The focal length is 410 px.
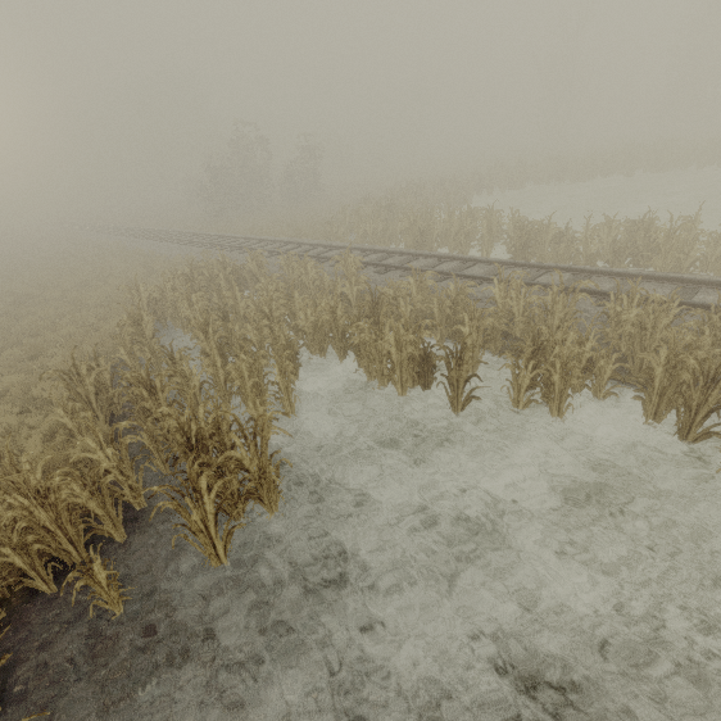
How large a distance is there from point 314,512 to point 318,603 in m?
1.51

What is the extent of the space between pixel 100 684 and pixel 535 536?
569 cm

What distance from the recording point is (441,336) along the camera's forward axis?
10.8 m

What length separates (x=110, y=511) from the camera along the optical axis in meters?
6.10

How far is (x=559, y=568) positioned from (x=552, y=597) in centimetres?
43

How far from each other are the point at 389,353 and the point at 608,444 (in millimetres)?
4436

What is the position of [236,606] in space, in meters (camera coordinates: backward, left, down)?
(-5.18, 1.62, 3.21)

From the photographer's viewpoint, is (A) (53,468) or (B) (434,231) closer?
(A) (53,468)

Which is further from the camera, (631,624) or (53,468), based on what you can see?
(53,468)

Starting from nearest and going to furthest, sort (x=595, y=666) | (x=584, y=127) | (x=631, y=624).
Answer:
1. (x=595, y=666)
2. (x=631, y=624)
3. (x=584, y=127)

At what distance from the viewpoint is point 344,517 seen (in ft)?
20.6

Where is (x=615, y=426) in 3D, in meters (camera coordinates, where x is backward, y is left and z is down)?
(-7.53, -4.65, 1.22)

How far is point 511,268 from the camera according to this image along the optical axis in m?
13.3

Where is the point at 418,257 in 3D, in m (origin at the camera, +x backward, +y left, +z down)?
(-15.73, -2.19, -3.87)

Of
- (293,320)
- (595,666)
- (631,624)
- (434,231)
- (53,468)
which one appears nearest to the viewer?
(595,666)

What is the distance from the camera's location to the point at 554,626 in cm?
459

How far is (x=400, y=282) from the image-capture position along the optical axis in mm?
11495

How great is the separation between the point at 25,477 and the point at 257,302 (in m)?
7.57

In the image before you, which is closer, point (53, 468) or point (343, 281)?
point (53, 468)

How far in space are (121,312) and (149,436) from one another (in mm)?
10687

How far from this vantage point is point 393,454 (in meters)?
7.47

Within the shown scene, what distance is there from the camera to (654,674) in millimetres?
4095
